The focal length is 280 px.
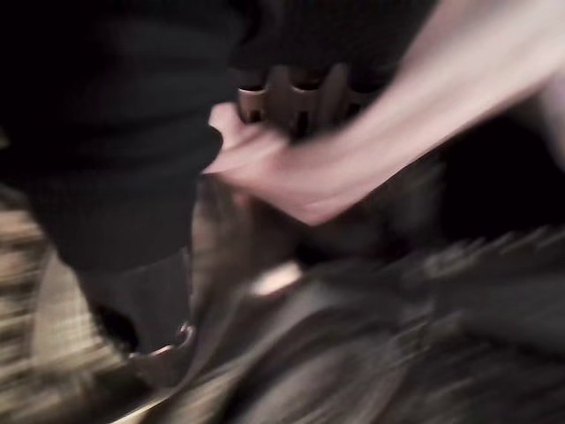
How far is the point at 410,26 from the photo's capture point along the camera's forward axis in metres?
0.06

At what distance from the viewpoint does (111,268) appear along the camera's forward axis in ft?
0.21

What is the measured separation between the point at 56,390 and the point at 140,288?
108 mm

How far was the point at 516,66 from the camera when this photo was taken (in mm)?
97

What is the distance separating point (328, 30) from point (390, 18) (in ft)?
0.04

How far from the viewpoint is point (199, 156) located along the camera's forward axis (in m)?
0.06

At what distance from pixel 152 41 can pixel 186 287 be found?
0.06 meters

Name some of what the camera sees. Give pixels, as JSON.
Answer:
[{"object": "cloth", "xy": [132, 177]}]

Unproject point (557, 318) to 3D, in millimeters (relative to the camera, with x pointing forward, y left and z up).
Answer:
(170, -179, -58)

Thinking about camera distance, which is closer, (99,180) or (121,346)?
(99,180)

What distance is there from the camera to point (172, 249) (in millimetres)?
69

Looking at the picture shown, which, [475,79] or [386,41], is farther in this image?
[475,79]

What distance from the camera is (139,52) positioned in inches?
1.69

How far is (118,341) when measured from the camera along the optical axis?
0.08 meters

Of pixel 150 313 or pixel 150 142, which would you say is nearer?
pixel 150 142

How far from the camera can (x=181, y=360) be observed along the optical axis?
8.9 centimetres

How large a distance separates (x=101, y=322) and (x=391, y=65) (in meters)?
0.11

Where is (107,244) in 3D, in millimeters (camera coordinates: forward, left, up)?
(60, 35, -4)
